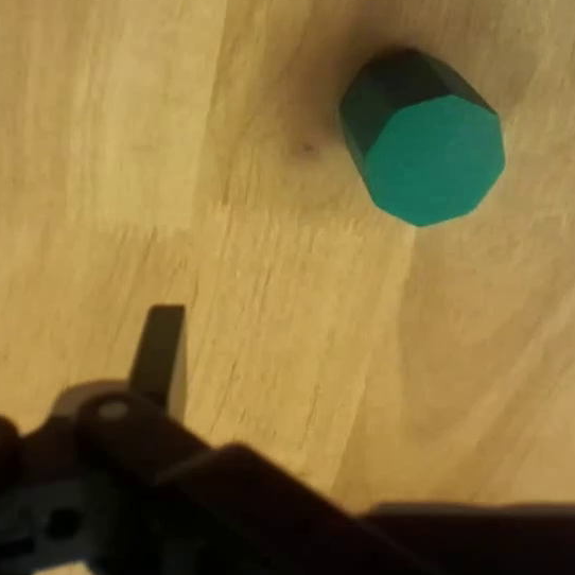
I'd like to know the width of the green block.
The width across the green block works out to 3.7 cm.
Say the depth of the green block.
From where the picture was taken, the green block is about 20.2 cm away.
